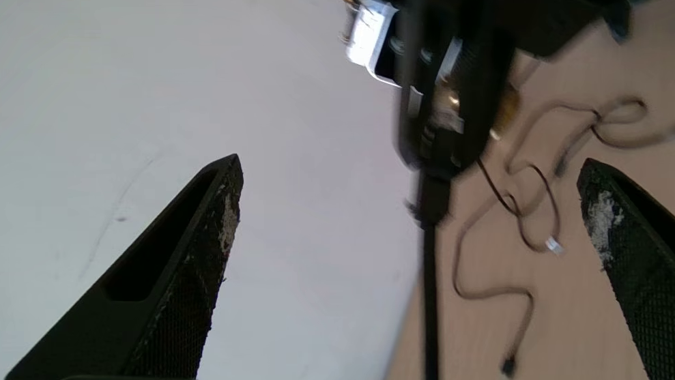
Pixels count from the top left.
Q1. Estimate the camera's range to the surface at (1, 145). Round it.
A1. 18 inches

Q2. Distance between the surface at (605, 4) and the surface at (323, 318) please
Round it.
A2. 19 inches

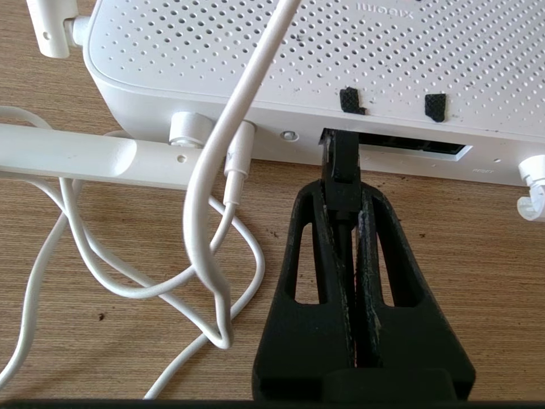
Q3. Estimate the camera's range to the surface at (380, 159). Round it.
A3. 5 inches

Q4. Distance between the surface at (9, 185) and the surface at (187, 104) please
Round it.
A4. 3 inches

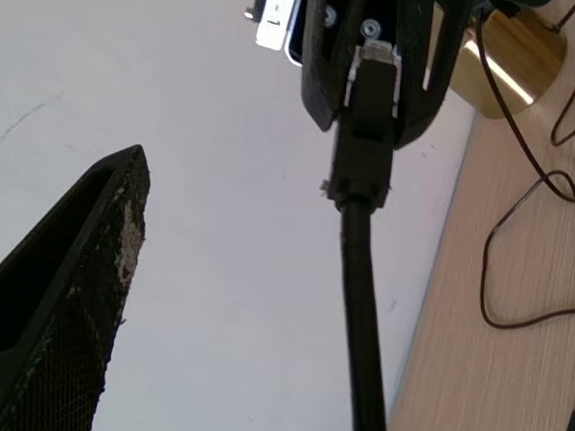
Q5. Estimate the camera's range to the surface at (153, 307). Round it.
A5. 19 inches

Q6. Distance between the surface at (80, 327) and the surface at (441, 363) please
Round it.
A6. 20 inches

